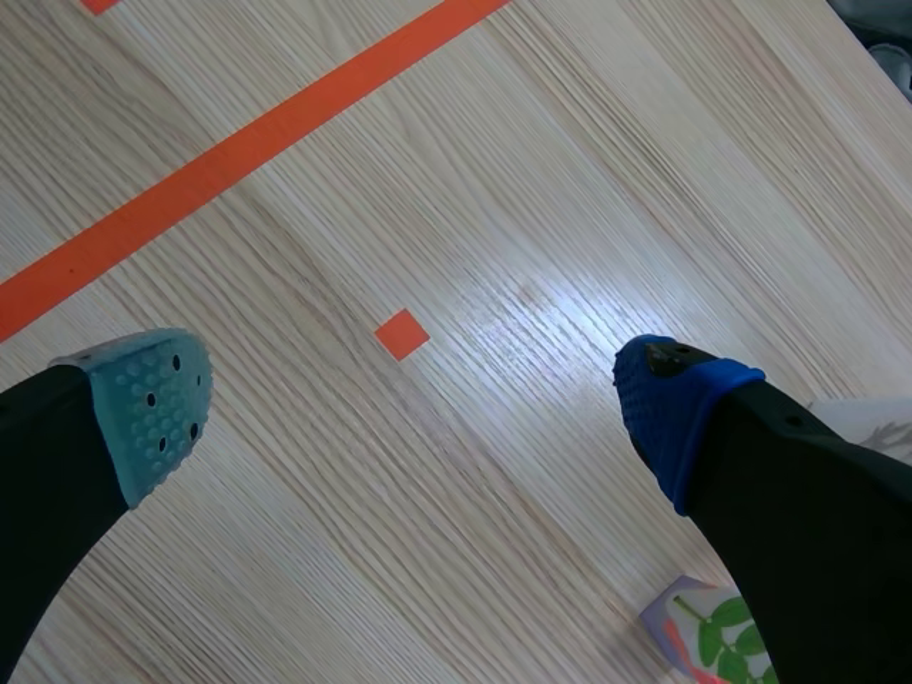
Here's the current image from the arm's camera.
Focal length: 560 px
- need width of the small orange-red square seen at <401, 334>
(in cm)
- 2.0 centimetres
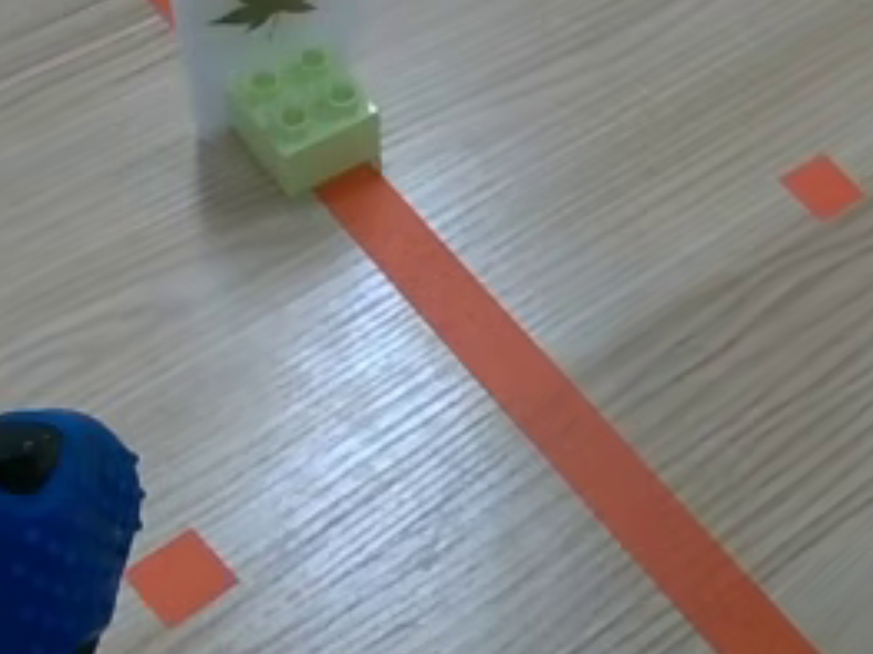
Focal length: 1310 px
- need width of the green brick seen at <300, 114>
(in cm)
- 3.6 centimetres
